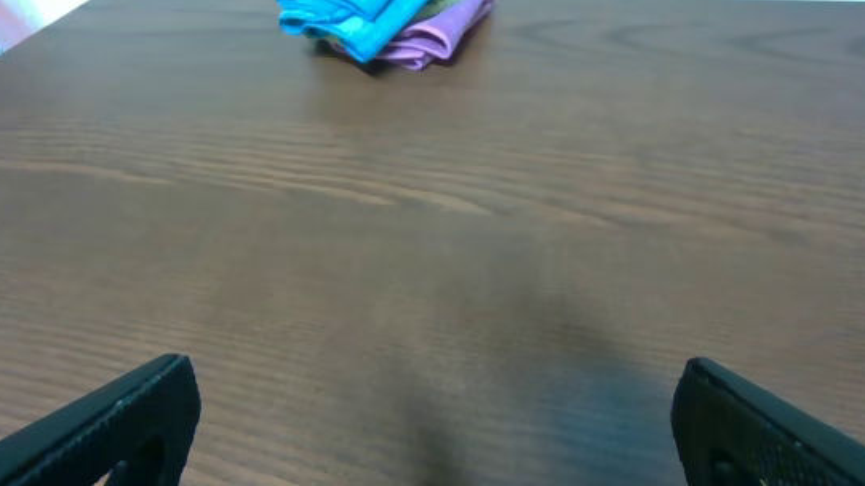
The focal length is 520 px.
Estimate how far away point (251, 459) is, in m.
0.224
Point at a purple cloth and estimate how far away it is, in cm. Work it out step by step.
Position in the image: (429, 39)
Edges: (430, 17), (451, 55)
Span in pixels = sqrt((451 - 430)^2 + (55 - 17)^2) = 43 px
True span ≈ 3.7 cm
Depth = focal length * true span / span in pixels = 520 * 3.7 / 43 = 44.7 cm
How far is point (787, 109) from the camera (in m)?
0.392
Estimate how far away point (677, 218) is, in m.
0.315
